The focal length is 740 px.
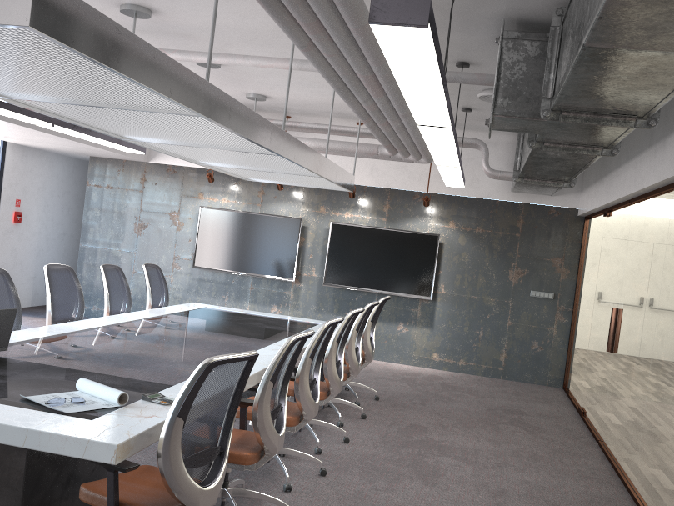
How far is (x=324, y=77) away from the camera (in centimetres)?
510

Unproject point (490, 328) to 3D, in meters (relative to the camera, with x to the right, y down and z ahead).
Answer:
(2.20, 1.09, 10.56)

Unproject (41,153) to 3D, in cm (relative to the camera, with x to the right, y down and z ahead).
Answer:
(-475, -159, 1194)

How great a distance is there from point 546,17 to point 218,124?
7.66 feet

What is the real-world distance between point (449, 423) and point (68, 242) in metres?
8.35

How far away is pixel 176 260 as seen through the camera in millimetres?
11474

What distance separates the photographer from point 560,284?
10.4 meters

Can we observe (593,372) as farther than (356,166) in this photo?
No

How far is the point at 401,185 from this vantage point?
1082 centimetres

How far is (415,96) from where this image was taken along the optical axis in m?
3.65

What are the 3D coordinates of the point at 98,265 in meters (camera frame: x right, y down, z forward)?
(-3.77, 0.20, 11.72)

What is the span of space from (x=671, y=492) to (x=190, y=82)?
391 cm

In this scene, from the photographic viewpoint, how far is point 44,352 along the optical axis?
4.81 meters

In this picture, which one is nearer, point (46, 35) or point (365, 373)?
point (46, 35)

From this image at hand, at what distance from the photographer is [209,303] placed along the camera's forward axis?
37.3 ft

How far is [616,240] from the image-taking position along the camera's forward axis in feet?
25.6

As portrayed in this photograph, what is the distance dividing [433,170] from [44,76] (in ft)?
25.2

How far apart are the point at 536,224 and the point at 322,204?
312 cm

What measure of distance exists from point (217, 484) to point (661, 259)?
13.4 feet

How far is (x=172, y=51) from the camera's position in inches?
259

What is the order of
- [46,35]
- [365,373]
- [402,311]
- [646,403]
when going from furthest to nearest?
[402,311] → [365,373] → [646,403] → [46,35]

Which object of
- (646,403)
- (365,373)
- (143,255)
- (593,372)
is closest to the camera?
(646,403)

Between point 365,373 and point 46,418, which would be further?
point 365,373
